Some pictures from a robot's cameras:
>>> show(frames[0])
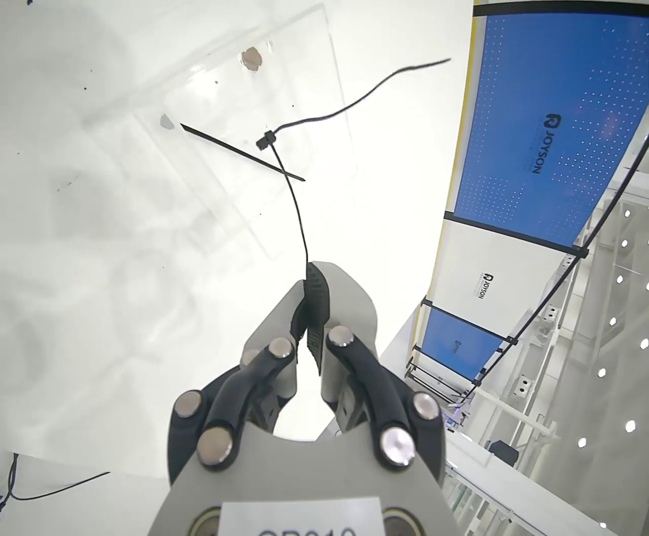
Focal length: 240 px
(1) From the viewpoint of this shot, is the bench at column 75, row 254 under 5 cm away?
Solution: no
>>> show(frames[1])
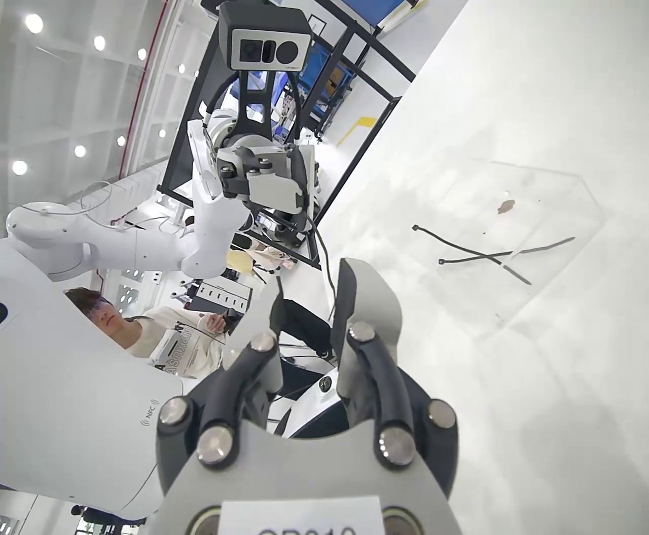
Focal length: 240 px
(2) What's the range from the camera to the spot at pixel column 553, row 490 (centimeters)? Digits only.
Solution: 11.2
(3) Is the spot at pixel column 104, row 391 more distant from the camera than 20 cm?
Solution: yes
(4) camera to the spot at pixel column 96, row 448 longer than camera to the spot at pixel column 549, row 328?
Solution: yes
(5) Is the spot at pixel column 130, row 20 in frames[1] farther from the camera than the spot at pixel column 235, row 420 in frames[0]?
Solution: yes
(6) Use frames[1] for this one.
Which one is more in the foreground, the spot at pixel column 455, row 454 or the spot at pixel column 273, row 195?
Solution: spot at pixel column 455, row 454
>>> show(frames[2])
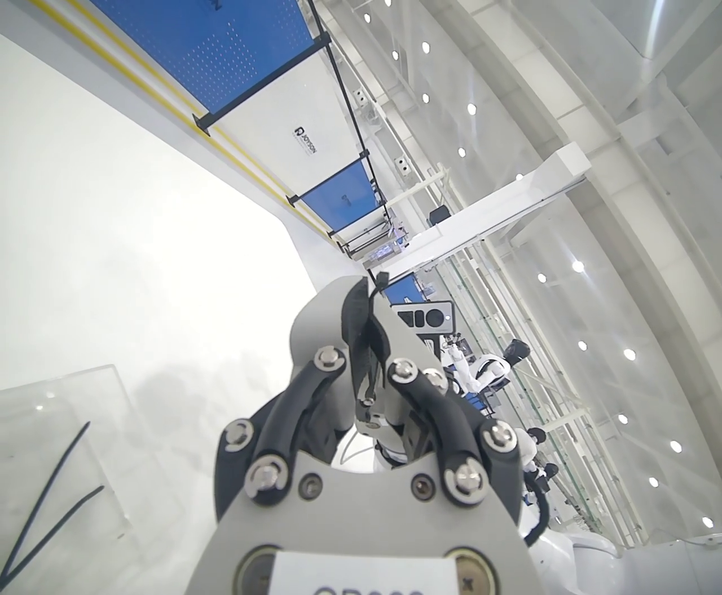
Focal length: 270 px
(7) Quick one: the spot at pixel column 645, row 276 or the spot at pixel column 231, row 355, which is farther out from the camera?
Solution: spot at pixel column 645, row 276
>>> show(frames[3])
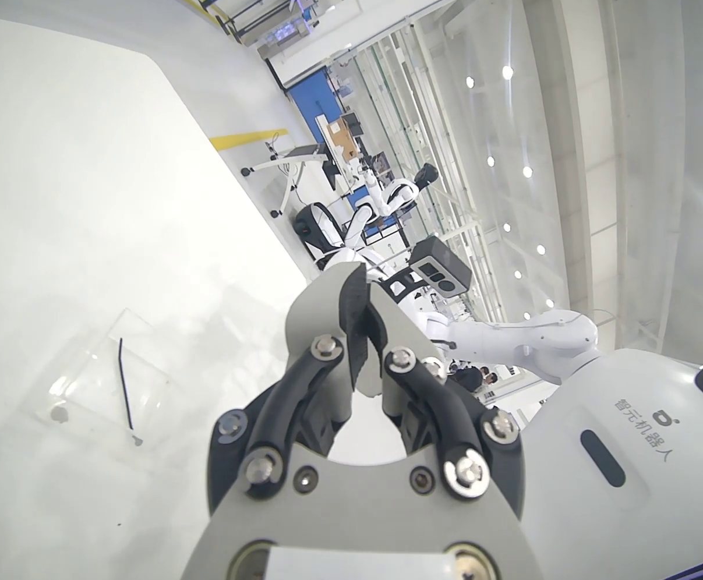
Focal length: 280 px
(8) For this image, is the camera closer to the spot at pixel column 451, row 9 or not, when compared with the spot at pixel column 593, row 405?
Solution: no
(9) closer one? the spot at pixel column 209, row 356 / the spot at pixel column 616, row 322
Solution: spot at pixel column 209, row 356
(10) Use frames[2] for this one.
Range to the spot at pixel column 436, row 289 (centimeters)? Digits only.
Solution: 617.1
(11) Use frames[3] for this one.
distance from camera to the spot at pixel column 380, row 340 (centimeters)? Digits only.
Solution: 10.1
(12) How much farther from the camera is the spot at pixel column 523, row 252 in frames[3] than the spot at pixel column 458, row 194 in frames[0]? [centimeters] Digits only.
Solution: 329.9
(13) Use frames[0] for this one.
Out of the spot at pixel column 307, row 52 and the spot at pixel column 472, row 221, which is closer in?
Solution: spot at pixel column 307, row 52
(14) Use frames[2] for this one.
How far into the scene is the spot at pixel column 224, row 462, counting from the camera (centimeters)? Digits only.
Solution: 6.6
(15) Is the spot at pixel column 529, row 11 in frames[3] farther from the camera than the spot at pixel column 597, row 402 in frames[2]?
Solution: no
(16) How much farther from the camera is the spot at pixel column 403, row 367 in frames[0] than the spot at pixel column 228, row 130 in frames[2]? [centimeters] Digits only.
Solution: 183.0
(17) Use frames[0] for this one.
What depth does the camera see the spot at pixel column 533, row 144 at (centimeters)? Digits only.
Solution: 147.2
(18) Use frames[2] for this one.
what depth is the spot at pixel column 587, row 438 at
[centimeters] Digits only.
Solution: 482.7
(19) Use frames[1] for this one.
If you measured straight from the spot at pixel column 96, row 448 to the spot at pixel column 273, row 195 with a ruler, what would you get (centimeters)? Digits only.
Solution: 37.5
